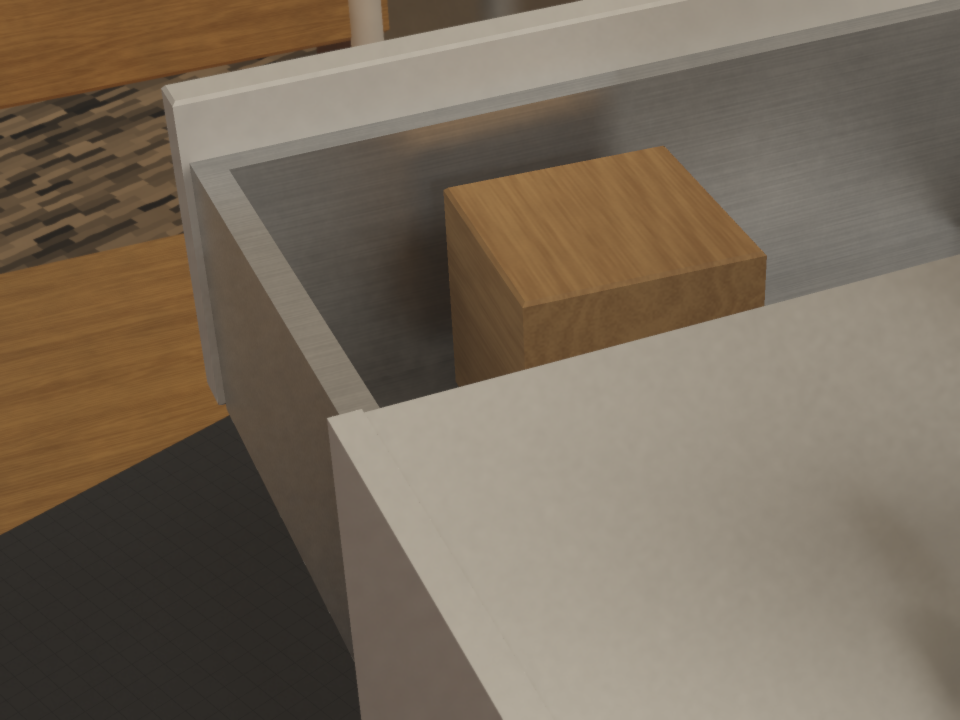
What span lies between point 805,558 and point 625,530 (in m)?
0.028

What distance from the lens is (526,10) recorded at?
1.473m

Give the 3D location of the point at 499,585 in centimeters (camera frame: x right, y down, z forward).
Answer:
(0.3, 3.4, 27.2)

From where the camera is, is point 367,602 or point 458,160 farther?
point 458,160

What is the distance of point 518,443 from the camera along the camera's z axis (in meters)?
0.302

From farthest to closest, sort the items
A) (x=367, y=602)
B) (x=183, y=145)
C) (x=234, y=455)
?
1. (x=234, y=455)
2. (x=183, y=145)
3. (x=367, y=602)

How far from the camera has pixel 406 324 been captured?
48.9cm

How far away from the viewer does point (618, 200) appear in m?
0.446

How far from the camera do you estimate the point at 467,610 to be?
0.877 feet

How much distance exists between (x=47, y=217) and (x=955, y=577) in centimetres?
241.4

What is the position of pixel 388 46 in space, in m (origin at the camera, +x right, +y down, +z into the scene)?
(-0.023, -0.080, 0.461)

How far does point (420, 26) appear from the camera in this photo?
5.210ft

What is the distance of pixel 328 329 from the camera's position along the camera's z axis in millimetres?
381

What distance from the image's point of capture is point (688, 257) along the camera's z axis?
42.1 cm

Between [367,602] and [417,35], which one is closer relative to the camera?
[367,602]

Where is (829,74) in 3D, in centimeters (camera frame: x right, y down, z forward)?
(9.7, -7.9, 50.0)

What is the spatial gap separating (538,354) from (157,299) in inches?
43.37

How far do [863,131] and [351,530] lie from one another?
25.8 cm

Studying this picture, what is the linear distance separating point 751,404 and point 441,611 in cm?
7.3

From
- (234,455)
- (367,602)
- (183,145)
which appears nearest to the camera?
(367,602)

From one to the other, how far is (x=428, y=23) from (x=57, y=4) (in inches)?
13.03

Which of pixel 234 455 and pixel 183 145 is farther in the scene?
pixel 234 455

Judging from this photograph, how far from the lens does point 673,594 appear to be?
0.882 ft
